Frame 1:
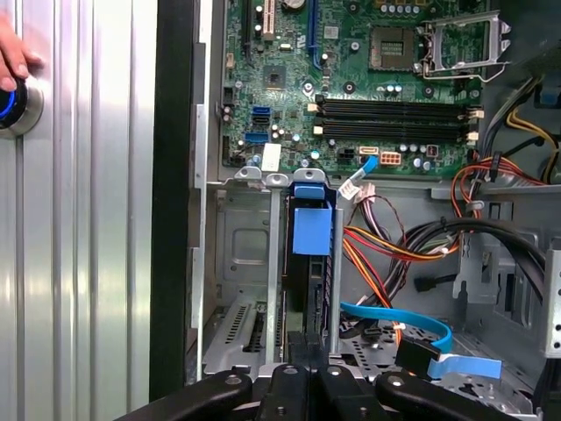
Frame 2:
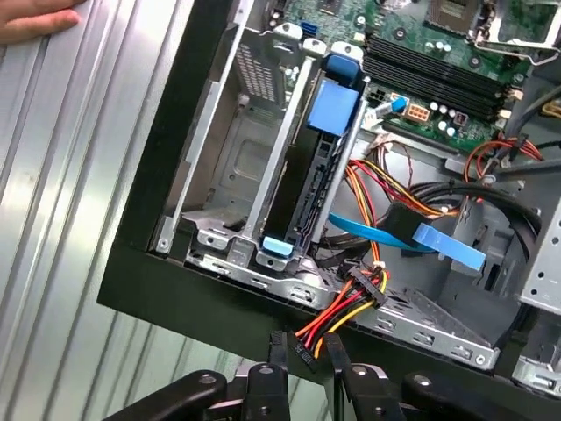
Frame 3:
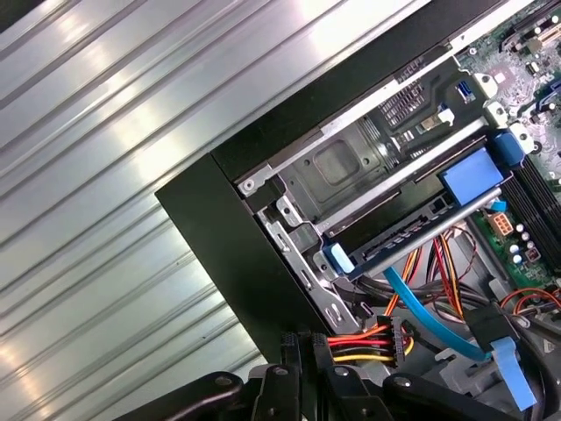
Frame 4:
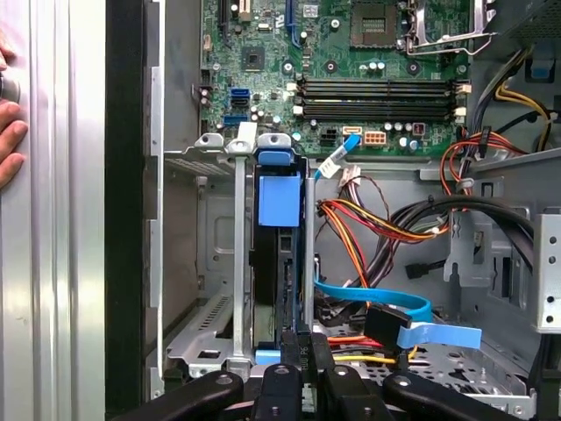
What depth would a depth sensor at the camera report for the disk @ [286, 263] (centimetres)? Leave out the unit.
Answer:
18.8
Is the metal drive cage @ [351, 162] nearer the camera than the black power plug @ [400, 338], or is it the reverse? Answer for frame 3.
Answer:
black power plug
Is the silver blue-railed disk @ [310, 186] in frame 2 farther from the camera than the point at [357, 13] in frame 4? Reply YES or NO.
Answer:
NO
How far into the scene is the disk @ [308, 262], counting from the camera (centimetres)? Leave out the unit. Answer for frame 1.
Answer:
20.1
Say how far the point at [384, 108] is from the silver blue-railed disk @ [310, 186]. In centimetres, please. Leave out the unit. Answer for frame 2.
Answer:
12.5
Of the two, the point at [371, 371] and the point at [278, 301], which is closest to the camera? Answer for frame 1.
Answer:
point at [278, 301]
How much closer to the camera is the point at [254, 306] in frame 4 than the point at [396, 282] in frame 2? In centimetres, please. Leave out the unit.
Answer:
16.3
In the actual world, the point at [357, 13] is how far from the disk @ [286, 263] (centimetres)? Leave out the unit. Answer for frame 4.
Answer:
25.5
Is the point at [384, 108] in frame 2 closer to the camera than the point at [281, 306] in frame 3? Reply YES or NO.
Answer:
NO
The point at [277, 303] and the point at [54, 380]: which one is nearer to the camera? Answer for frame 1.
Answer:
point at [277, 303]
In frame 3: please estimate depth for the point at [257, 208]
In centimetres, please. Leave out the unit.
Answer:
17.7
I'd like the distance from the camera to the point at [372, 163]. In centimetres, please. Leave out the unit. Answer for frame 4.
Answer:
32.7
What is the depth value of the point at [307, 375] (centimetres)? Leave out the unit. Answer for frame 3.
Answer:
12.3
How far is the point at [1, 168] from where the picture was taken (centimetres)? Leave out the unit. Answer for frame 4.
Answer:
33.7
